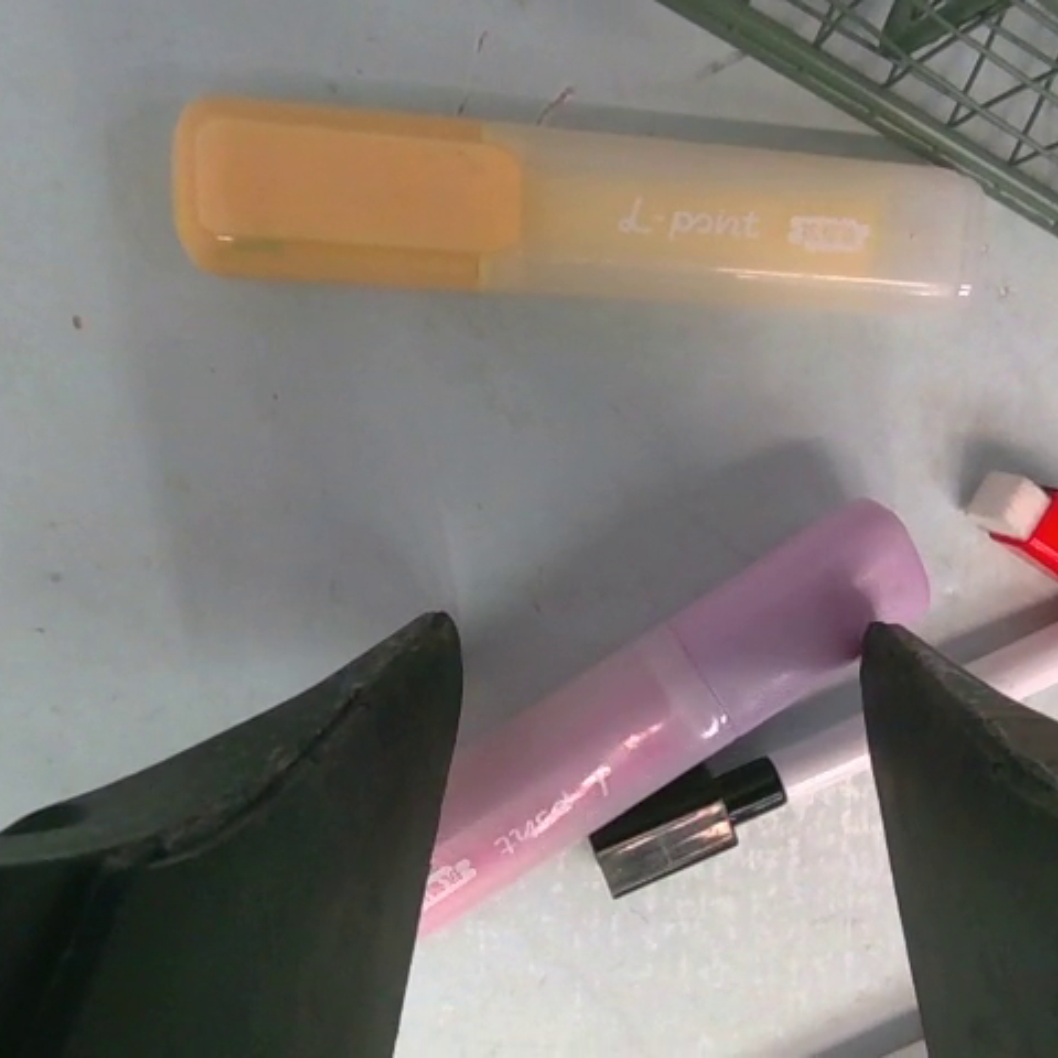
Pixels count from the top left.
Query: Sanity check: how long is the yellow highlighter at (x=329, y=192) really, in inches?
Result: 4.5 in.
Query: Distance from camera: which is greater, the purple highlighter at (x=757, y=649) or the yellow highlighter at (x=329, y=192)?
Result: The purple highlighter.
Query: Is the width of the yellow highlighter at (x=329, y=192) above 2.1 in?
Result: No.
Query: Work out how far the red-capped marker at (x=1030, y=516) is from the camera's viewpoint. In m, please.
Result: 0.160 m.
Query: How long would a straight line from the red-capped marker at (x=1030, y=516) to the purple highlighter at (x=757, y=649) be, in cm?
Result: 5.4 cm.
